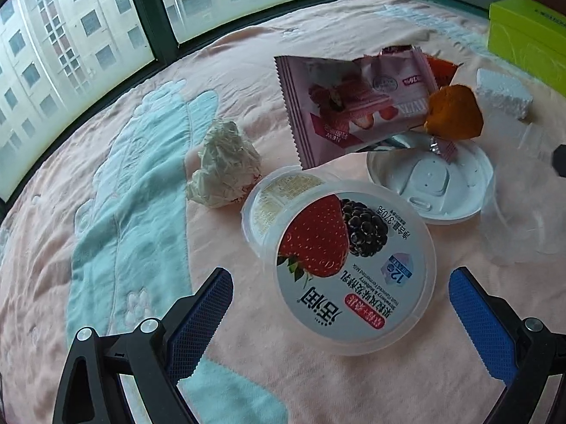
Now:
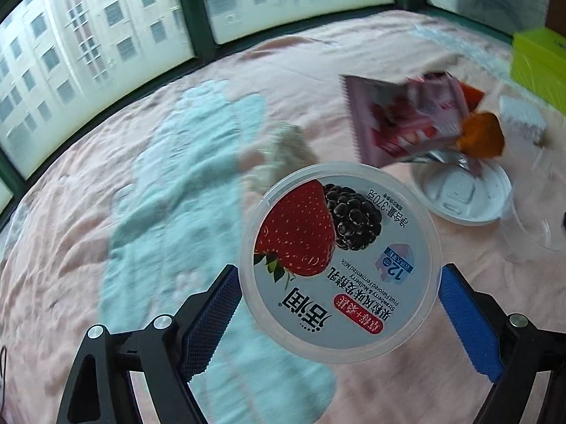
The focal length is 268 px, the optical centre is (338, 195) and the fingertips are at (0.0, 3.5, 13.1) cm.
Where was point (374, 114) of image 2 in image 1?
[313, 96]
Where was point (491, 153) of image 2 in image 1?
[467, 133]
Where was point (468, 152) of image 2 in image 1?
[438, 134]
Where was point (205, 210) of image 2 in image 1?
[152, 222]
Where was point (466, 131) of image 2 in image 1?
[433, 108]
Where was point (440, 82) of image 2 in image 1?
[401, 55]
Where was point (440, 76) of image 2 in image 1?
[403, 50]
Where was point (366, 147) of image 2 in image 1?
[308, 137]
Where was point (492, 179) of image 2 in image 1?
[471, 164]
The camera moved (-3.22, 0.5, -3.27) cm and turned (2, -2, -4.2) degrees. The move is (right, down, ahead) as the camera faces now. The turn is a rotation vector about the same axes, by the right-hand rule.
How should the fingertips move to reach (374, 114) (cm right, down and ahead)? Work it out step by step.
Same point in image 1: (313, 96)
Lens distortion: small
Without the rotation = (313, 96) rotated by (-2, 2, 4.2) degrees = (330, 105)
Shift in x = 330 − 374 = -44 px
Pixels from centre = 330 − 338 = -8 px
Depth = (focal length × move right − pixels from centre × move ahead) ÷ shift = (268 × (-3.22) − (-8) × (-3.27)) ÷ (-44) = (-862.96 − 26.16) ÷ (-44) = -889.12 ÷ (-44) = 20.2 cm
Right of the camera ≈ 2.8 cm
Down from the camera ≈ -6.4 cm
From the fingertips = (right, down, depth) − fingertips = (2.8, -6.4, 20.2) − (0.0, 3.5, 13.1) = (2.8, -9.9, 7.1) cm
Between the fingers? no
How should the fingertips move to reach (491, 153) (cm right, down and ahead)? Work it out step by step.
Same point in image 1: (467, 133)
Lens distortion: too large to triangulate
Estimated depth ≈ 21.0 cm
Right of the camera ≈ 13.8 cm
Down from the camera ≈ -3.7 cm
From the fingertips = (right, down, depth) − fingertips = (13.8, -3.7, 21.0) − (0.0, 3.5, 13.1) = (13.8, -7.2, 7.9) cm
Between the fingers? no
